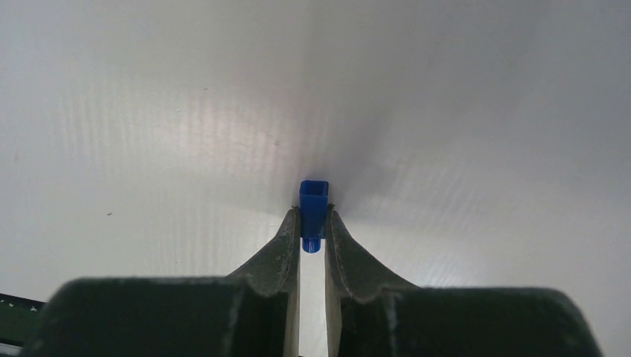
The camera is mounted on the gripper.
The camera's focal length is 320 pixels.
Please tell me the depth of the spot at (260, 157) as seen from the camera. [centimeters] I'd say 14.1cm.
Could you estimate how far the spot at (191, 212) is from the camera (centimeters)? 15.8cm from the camera.
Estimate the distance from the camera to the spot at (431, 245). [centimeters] Somewhere near 15.8cm.
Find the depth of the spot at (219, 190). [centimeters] 15.1cm, roughly.
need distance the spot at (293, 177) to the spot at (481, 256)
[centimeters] roughly 10.2cm
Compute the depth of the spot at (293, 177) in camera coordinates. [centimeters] Its depth is about 14.5cm.
